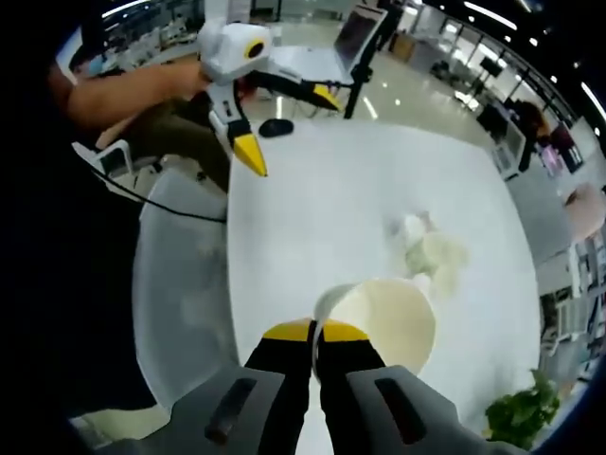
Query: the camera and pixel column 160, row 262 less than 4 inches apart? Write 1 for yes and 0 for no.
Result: 0
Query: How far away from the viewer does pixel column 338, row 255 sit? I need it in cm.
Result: 39.9 centimetres
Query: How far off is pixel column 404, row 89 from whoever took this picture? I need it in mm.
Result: 2478 millimetres
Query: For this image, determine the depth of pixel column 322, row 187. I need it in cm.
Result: 45.8 centimetres
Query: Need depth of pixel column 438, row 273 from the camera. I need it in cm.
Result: 32.2 centimetres
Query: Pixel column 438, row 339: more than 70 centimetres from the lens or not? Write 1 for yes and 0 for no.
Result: 0
